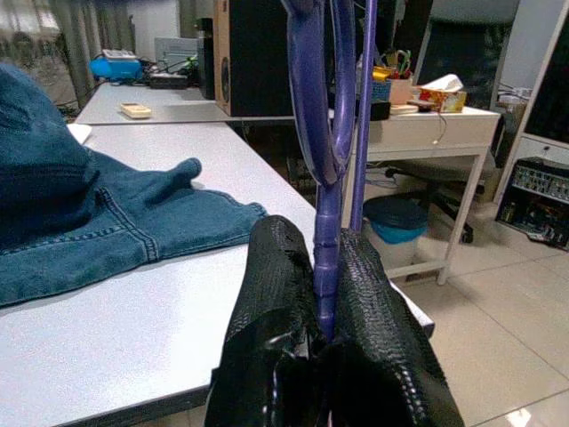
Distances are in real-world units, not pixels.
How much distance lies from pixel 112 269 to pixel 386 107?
0.82 metres

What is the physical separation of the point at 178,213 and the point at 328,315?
1.124 ft

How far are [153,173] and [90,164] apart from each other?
89 millimetres

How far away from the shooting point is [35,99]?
320mm

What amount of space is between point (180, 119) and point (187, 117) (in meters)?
0.03

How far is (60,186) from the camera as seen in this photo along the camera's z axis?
1.058 feet

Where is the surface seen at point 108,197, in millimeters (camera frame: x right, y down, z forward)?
(-189, -14, 389)

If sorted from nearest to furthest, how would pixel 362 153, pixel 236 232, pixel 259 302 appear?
pixel 259 302, pixel 362 153, pixel 236 232

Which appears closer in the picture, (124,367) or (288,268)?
(288,268)

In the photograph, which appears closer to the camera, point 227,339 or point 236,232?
point 227,339

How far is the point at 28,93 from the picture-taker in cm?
31.4

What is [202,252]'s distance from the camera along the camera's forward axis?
13.56 inches

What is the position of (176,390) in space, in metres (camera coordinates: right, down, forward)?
(-0.063, 0.106, 0.213)

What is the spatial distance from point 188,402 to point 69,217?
22.3 cm

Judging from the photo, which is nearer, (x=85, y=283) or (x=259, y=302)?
(x=259, y=302)

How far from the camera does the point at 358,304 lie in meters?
0.07

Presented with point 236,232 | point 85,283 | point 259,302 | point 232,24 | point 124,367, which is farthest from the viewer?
point 232,24

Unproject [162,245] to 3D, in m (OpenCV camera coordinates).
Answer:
(-0.110, 0.032, 0.325)

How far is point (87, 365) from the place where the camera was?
224mm

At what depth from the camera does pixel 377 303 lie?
65mm

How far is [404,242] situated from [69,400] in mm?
1168

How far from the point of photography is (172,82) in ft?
4.22

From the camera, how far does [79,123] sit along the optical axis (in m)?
0.78
